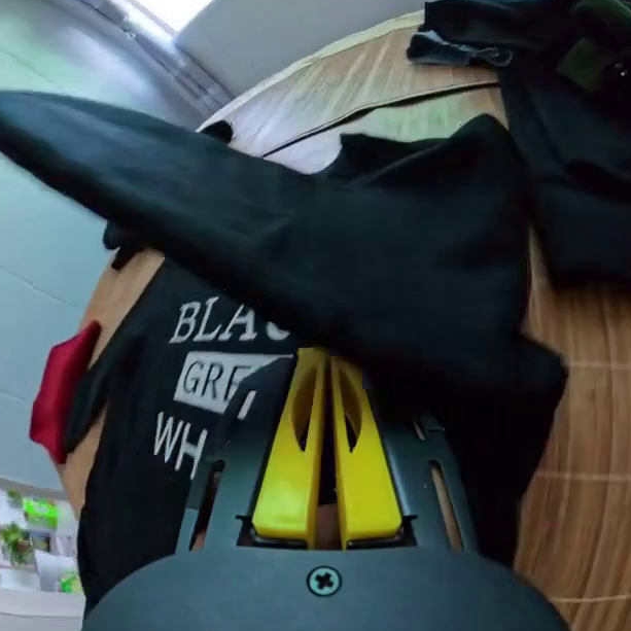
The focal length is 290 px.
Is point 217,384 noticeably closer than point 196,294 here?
Yes

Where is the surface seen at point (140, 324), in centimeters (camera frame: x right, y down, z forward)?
(-31.6, 0.7, 47.0)

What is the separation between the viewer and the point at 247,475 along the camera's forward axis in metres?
0.065

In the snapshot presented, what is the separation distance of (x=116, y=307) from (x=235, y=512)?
2.794ft

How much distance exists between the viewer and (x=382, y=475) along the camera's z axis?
0.210 ft

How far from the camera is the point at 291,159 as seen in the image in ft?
1.470

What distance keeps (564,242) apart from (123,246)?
107.7 centimetres

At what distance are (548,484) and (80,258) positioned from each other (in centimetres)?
213.2

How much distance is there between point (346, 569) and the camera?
0.128 feet

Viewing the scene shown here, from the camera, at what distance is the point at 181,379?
332 millimetres

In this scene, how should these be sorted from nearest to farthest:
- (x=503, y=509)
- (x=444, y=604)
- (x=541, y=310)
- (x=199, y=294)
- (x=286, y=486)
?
(x=444, y=604)
(x=286, y=486)
(x=503, y=509)
(x=541, y=310)
(x=199, y=294)

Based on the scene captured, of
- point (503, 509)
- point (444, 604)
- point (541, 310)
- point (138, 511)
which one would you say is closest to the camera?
point (444, 604)

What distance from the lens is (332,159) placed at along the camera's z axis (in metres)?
0.373

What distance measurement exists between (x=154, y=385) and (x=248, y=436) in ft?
1.189

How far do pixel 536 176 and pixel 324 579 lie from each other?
0.282 metres

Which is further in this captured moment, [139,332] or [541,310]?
[139,332]

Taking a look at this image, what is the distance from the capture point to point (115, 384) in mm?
422

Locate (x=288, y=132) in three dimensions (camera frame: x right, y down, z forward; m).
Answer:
(-0.055, -0.374, 0.532)

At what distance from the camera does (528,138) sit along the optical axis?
0.678 feet

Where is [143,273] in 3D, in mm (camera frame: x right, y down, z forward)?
(-428, -118, 656)

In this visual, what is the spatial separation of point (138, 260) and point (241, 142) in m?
0.434

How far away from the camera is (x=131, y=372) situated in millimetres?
423

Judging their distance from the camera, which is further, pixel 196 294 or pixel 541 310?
pixel 196 294
